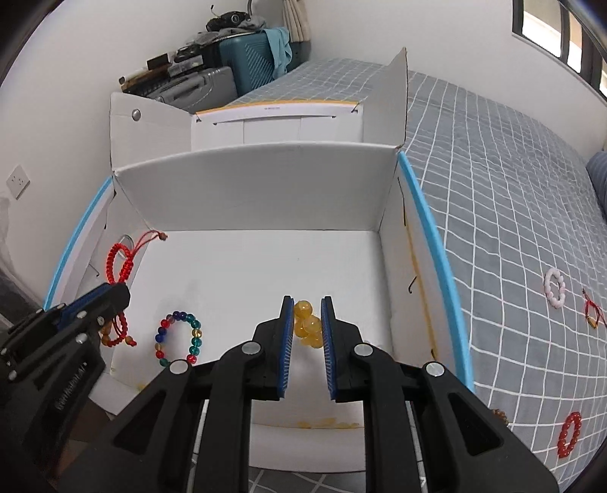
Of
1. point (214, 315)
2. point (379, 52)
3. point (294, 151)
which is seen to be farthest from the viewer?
point (379, 52)

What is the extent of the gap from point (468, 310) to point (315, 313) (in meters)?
0.174

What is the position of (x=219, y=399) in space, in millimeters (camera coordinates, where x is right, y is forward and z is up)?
(-24, 50, -41)

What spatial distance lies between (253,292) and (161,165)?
0.177 meters

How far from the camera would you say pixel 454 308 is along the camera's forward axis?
0.106 metres

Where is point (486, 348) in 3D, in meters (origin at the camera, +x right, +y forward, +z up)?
(0.194, 0.184, -0.112)

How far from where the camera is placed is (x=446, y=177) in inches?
14.59

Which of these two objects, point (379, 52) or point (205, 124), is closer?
point (205, 124)

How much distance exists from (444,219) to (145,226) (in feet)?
1.440

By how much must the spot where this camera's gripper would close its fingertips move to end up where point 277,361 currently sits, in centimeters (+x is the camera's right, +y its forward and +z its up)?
(-1.2, -5.8, -0.2)

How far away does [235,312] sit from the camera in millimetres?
231

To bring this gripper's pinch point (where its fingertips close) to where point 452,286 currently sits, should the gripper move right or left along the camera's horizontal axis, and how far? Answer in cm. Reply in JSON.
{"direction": "right", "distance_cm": 8.0}

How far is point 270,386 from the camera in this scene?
0.061 meters

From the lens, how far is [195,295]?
24.2 centimetres

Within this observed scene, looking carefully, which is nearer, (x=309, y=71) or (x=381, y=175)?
(x=381, y=175)

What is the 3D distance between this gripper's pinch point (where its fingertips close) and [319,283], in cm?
11.9

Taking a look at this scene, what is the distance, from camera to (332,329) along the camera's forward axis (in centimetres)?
9.0

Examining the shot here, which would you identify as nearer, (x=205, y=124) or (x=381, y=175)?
(x=381, y=175)

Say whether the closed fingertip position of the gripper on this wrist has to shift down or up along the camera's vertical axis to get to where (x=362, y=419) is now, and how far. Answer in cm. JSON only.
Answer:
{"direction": "down", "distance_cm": 11.7}

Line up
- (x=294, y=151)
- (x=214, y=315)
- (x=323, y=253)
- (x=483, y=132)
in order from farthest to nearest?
(x=483, y=132)
(x=323, y=253)
(x=214, y=315)
(x=294, y=151)

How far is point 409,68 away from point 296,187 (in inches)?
41.28

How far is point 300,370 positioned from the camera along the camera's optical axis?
19.5 cm

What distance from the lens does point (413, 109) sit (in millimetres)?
605

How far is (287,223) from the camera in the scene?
282mm

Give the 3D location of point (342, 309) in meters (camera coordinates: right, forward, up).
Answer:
(0.033, 0.229, -0.063)

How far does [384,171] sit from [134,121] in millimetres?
344

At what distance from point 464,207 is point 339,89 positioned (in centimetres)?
65.7
